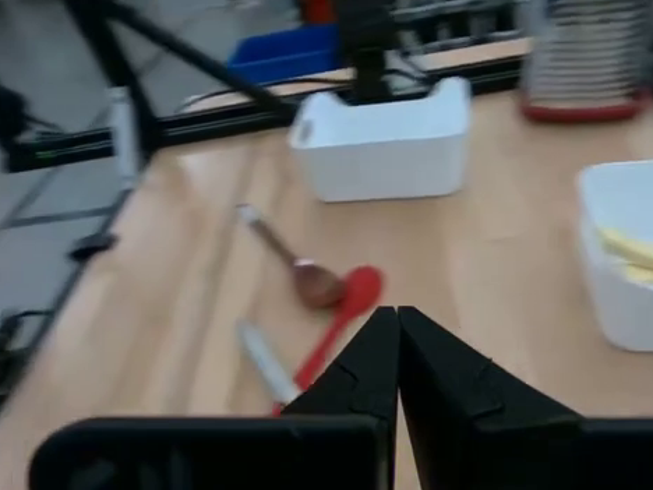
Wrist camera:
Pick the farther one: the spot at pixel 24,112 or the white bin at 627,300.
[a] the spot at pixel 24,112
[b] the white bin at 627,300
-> [a]
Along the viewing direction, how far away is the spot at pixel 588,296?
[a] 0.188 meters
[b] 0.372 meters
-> [b]
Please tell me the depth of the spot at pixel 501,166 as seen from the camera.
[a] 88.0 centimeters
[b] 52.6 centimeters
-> [b]
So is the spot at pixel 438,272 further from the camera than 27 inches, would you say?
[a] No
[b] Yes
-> [a]
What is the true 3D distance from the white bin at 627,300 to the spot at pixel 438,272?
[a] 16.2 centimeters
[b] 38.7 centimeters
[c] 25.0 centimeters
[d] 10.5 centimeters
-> [a]
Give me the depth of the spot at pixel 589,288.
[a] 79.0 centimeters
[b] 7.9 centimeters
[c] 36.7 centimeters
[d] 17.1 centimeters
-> [c]
